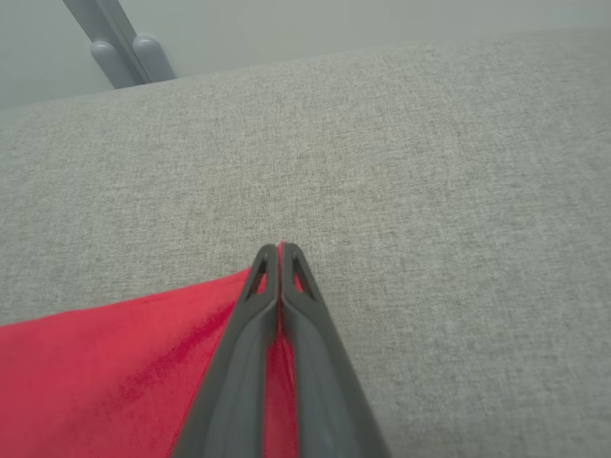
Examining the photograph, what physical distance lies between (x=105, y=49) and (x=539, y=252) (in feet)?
1.85

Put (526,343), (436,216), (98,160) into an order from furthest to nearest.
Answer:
(98,160) > (436,216) > (526,343)

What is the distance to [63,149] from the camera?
173 millimetres

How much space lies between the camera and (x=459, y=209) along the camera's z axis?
14.8cm

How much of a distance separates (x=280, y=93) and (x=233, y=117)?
0.108 feet

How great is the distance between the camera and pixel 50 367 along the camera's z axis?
0.12m

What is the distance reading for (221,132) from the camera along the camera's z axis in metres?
0.17

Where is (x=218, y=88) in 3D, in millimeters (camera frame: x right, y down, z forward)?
(-55, -89, 194)

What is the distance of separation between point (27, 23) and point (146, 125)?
16.72 inches

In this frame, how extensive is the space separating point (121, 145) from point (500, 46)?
0.24 m

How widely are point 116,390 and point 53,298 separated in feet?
0.17

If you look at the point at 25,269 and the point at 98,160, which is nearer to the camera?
the point at 25,269

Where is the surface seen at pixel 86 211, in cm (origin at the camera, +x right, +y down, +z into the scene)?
(-11.2, -0.9, 14.9)

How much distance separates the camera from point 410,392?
0.380 ft

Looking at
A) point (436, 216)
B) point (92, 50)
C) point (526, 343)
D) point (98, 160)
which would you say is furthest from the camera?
point (92, 50)

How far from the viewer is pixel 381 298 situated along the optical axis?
0.13 meters

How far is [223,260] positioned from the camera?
136 mm

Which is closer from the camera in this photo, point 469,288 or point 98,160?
point 469,288

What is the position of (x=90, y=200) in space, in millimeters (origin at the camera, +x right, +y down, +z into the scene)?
(-113, -15, 152)

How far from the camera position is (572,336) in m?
0.12

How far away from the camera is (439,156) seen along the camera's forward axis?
0.16m

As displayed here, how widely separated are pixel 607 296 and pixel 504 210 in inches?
1.92

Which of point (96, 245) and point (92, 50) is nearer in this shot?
point (96, 245)
